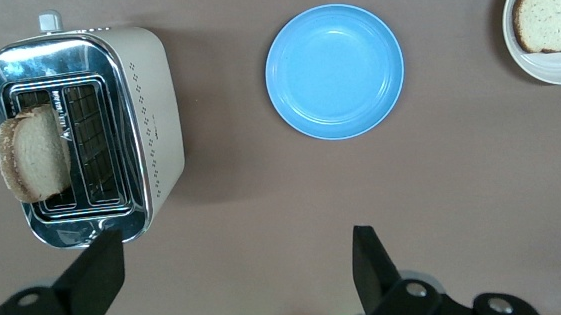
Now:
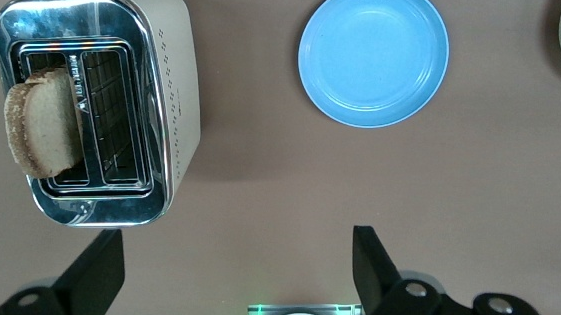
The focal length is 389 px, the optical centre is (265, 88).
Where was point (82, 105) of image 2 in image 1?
[66, 134]
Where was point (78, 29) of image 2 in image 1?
[58, 68]
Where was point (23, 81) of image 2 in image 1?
[13, 117]
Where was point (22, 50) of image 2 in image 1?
[12, 90]
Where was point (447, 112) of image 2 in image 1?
[413, 118]
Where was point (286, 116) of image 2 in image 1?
[263, 135]
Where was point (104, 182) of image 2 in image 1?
[90, 203]
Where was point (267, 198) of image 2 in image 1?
[254, 216]
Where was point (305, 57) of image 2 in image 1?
[273, 79]
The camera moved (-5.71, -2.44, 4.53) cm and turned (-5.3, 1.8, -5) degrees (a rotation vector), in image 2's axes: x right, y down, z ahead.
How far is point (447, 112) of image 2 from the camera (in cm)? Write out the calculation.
Match in image 1: (413, 118)
Lens distortion: small
Without the rotation = (413, 118) rotated by (5.3, -1.8, 5) degrees = (397, 94)
Shift in x = 397 - 447 = -50 px
Pixels from centre = 397 - 265 = 132 px
Depth = (focal length × move right - pixels from centre × move ahead) / shift = (389 × (-5.71) - 132 × 4.53) / (-50) = (-2221.19 - 597.96) / (-50) = -2819.15 / (-50) = 56.4 cm
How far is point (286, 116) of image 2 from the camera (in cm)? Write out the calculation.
Match in image 1: (263, 135)
Lens distortion: small
Without the rotation = (263, 135) rotated by (5.3, -1.8, 5) degrees = (248, 98)
Shift in x = 248 - 286 = -38 px
Pixels from centre = 248 - 265 = -17 px
Depth = (focal length × move right - pixels from centre × move ahead) / shift = (389 × (-5.71) - (-17) × 4.53) / (-38) = (-2221.19 - (-77.01)) / (-38) = -2144.18 / (-38) = 56.4 cm
